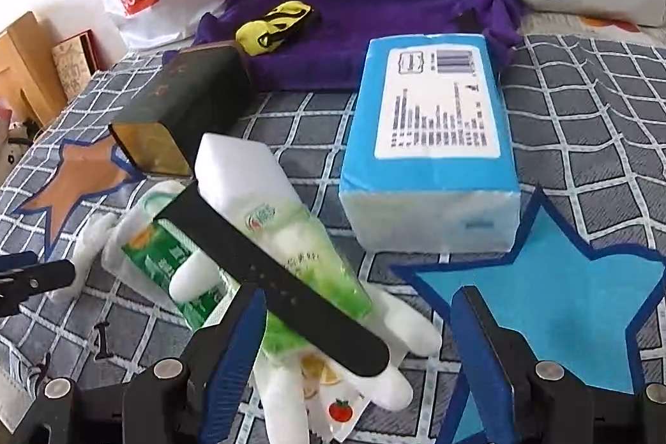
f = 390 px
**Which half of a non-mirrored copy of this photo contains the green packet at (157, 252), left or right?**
Left.

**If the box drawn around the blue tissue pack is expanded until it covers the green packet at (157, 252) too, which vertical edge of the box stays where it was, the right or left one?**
Right.

